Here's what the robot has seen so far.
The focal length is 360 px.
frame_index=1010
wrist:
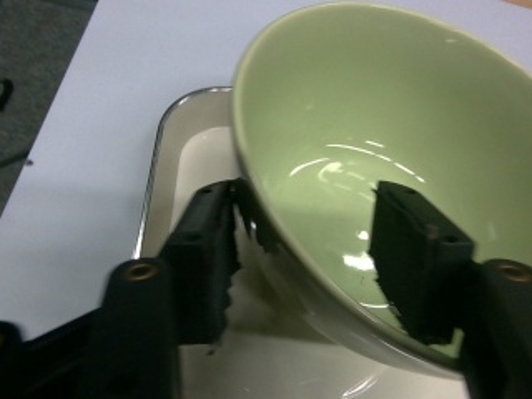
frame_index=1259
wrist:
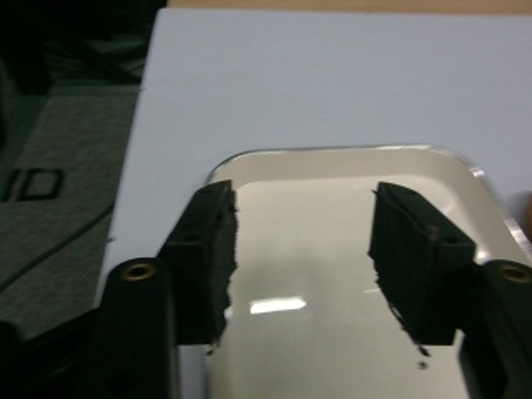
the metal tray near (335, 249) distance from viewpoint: 18.2 cm.
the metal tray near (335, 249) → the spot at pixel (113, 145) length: 102.0 cm.
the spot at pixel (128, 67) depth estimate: 125.7 cm.
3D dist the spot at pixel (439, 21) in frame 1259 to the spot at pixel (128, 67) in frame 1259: 115.2 cm.
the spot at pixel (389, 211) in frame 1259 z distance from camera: 9.2 cm.
